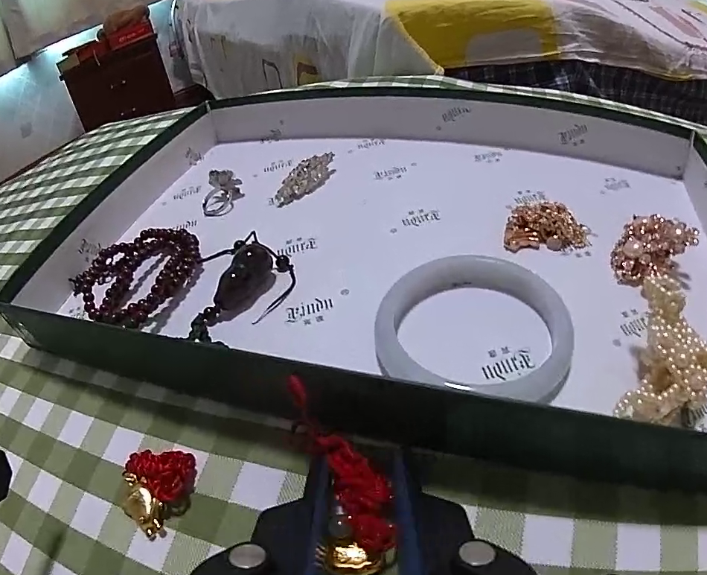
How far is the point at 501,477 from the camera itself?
118mm

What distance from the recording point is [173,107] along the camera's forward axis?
1.913m

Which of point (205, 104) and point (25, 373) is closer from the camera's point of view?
point (25, 373)

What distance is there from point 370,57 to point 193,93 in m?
2.008

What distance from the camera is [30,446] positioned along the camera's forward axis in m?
0.147

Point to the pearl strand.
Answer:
[672, 357]

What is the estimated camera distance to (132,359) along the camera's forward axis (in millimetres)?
149

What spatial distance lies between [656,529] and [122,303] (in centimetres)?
23.3

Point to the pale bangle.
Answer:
(475, 329)

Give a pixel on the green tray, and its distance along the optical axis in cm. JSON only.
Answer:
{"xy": [561, 440], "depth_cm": 10.1}

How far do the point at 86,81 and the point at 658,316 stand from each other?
2.189 m

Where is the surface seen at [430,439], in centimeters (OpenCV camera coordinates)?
(2.2, 4.3, 12.2)

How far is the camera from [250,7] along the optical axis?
2.540ft

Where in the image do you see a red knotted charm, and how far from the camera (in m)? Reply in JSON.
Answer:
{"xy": [356, 491], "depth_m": 0.112}

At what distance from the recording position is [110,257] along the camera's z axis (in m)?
0.206

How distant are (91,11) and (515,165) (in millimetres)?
2363

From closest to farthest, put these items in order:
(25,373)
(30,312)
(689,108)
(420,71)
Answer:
(30,312) → (25,373) → (420,71) → (689,108)

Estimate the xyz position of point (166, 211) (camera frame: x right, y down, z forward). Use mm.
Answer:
(-113, -49, 260)

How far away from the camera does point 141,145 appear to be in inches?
14.40

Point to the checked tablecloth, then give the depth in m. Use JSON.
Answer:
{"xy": [672, 559], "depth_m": 0.088}

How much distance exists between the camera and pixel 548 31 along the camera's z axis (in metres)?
0.448

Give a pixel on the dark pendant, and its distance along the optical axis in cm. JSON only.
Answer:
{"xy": [245, 284], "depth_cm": 18.3}

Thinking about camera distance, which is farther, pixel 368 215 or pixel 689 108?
pixel 689 108
